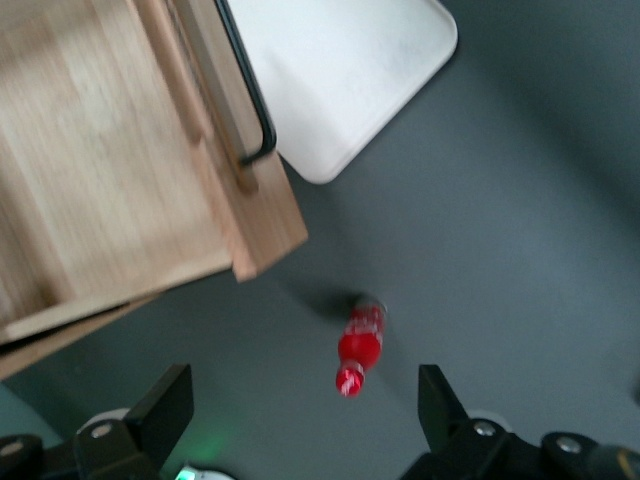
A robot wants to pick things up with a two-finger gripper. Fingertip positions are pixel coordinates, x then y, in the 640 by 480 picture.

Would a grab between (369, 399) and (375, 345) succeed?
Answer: No

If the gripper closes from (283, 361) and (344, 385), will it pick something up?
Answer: No

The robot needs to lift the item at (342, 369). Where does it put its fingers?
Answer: [[331, 362], [375, 377]]

